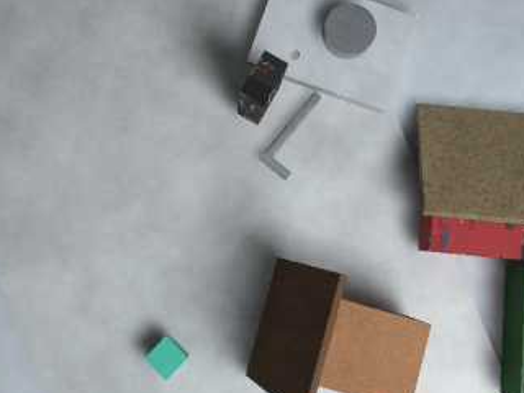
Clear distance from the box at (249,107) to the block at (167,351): 19.6 cm
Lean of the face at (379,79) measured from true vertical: 90°
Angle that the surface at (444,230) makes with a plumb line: 90°
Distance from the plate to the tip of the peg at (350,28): 1.8 cm
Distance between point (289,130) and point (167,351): 21.5 cm
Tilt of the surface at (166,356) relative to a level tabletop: 0°
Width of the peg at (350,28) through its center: 4.4 cm
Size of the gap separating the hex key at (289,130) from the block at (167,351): 16.6 cm
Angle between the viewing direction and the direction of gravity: 5°
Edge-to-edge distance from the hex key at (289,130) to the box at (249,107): 1.9 cm
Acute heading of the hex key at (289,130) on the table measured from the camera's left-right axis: 51°
